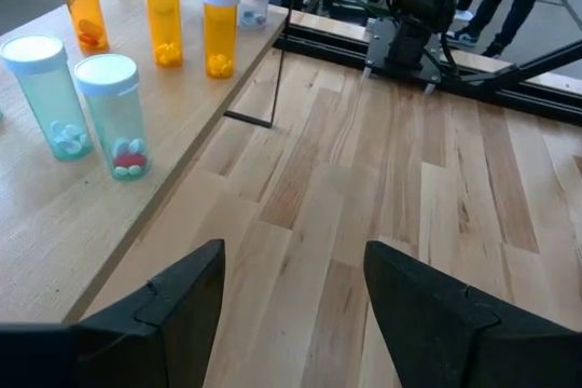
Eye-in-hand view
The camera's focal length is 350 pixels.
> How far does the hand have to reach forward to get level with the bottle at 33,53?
0.073 m.
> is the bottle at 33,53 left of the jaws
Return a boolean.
True
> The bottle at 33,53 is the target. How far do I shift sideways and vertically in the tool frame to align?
0.118 m to the left, 0.063 m up.
